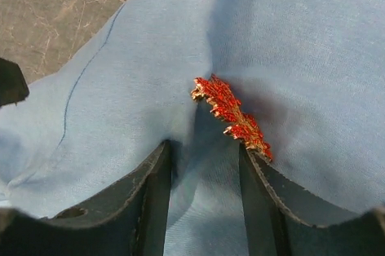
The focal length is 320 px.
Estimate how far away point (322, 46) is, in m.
0.139
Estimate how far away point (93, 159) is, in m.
0.164
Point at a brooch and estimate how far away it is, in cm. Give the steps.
Position in the image: (231, 115)
Edge pixels: (197, 77), (272, 158)
Size in the image = sqrt((272 - 197)^2 + (158 - 77)^2) = 110 px
True size ≈ 4.8 cm
Depth = focal length * true size / size in the image = 320 * 4.8 / 110 = 14.0 cm
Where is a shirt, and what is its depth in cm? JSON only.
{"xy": [342, 17], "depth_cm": 13.7}
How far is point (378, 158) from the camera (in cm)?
12.2
